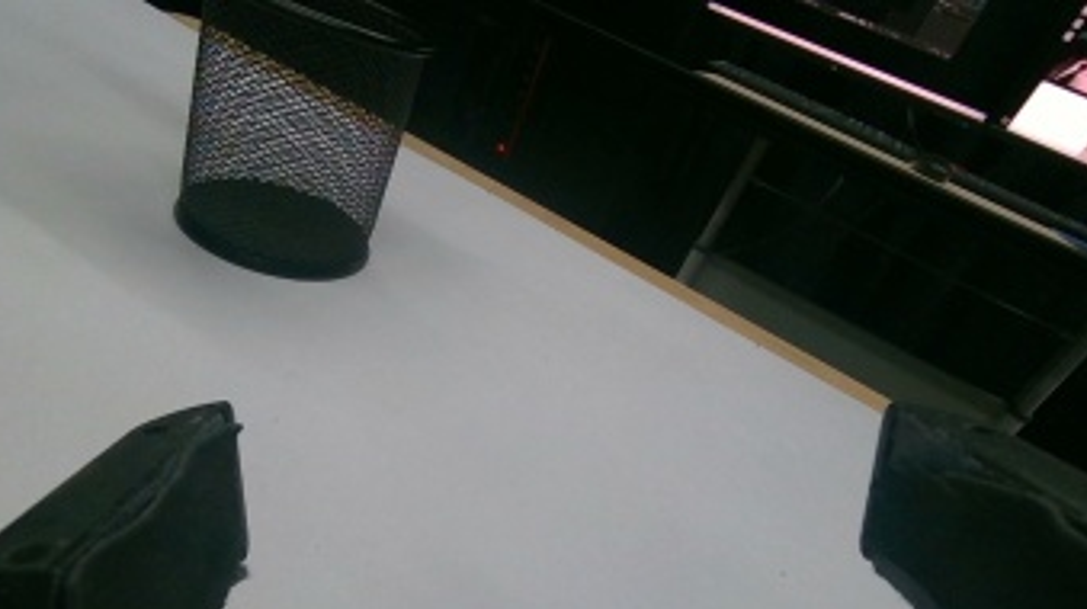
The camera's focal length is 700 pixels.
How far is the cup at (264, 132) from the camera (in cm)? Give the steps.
True size ≈ 7.8 cm
Edges: (190, 123), (397, 150)
Size in the image = √((397 − 190)² + (150 − 123)²) = 209 px
Depth = focal length × true size / size in the image = 700 × 7.8 / 209 = 26.1 cm
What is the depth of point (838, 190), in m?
1.570
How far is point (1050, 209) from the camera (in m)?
1.354
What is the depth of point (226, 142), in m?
0.256
